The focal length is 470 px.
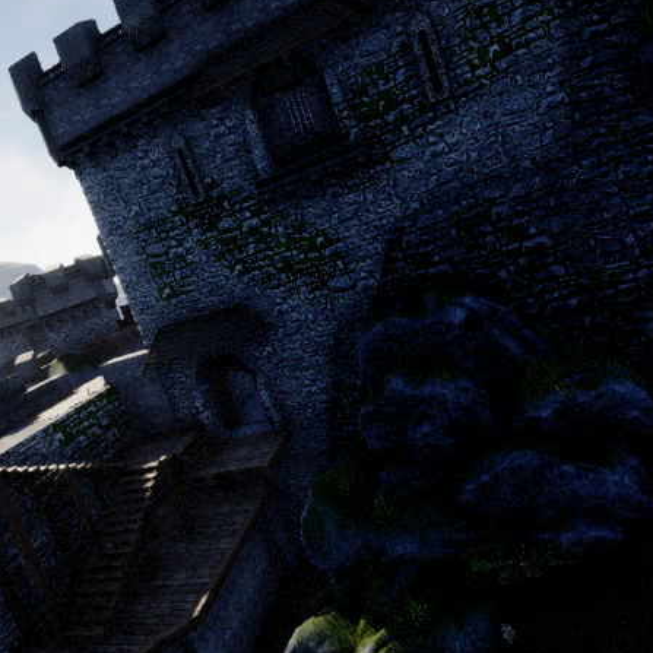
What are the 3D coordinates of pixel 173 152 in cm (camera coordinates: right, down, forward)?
(-600, -676, 1732)

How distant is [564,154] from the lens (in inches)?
586

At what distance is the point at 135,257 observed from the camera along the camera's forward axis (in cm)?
1914

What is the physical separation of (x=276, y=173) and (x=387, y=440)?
32.2ft

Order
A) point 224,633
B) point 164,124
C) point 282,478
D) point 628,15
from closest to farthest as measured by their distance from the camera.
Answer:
point 628,15, point 224,633, point 164,124, point 282,478

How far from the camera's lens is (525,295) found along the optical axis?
1548 cm

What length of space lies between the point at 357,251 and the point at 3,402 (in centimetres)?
1679

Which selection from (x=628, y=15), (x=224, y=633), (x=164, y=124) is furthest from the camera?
(x=164, y=124)

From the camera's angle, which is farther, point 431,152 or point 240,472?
point 240,472

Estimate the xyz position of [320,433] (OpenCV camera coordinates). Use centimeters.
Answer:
(-35, 433, 1941)

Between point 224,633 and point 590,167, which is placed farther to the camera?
point 224,633

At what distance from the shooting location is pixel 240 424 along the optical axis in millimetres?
21700

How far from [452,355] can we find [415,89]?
8.58 metres

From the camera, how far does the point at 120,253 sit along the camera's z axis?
19.2 m

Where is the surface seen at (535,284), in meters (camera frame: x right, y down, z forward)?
(6.44, -1.37, 15.38)

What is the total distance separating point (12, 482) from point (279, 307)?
11.4 meters

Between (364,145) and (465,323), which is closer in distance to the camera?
(465,323)

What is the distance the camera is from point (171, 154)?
57.4 feet

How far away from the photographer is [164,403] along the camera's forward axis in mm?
20796

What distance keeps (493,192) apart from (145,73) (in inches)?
514

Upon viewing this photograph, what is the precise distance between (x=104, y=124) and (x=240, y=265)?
7713 millimetres

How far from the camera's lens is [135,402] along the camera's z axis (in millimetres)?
21152

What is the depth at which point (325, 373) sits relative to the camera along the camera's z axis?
1873 cm
